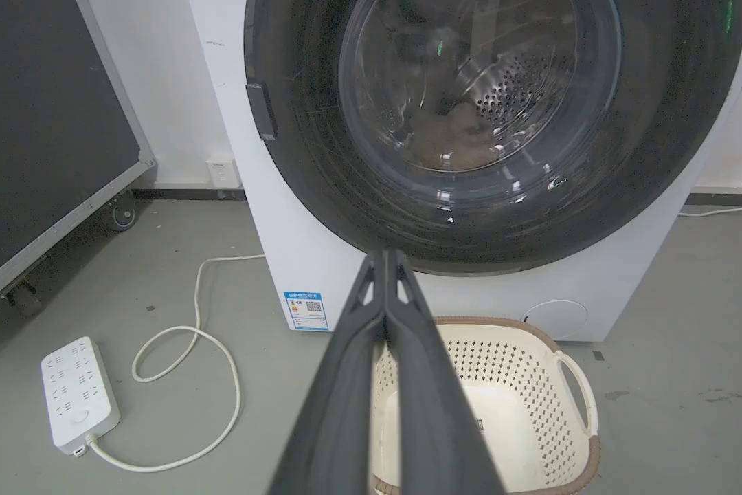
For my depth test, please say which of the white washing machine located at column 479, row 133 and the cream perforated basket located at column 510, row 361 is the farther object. cream perforated basket
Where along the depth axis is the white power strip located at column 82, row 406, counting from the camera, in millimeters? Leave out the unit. 564
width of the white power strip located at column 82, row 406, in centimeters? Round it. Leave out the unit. 11
